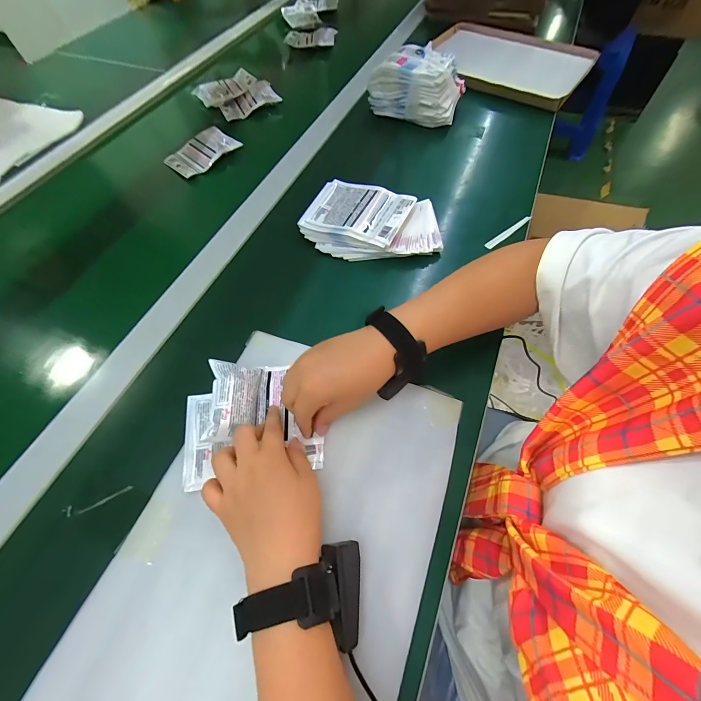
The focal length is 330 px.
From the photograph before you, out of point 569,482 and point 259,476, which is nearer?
point 569,482

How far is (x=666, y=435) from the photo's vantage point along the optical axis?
191 millimetres

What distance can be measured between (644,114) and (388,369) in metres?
2.729

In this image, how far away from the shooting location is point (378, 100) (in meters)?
0.649

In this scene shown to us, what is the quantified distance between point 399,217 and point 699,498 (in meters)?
0.418

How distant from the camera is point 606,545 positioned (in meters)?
0.195

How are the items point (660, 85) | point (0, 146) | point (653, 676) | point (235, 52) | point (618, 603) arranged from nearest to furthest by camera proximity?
point (653, 676)
point (618, 603)
point (0, 146)
point (235, 52)
point (660, 85)

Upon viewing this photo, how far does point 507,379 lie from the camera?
3.307 ft

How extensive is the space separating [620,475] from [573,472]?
0.029 meters

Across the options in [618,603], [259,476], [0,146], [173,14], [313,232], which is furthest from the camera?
[173,14]

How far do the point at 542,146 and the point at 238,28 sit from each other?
92.4cm

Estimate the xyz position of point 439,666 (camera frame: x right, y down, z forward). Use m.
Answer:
(0.101, 0.361, 0.375)

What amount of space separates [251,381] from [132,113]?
2.556ft

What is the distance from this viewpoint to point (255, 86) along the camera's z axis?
0.727m

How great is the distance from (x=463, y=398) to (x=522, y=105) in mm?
687

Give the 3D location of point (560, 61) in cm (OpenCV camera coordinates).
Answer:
(64.4, -88.6, 100.2)

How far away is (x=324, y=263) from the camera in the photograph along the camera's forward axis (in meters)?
0.562

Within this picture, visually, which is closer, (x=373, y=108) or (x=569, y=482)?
(x=569, y=482)

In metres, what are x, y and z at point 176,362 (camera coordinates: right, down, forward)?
(-0.348, 0.025, 0.656)

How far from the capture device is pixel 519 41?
0.832 meters

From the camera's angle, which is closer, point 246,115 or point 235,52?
point 246,115

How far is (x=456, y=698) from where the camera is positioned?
370 millimetres

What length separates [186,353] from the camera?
2.157ft
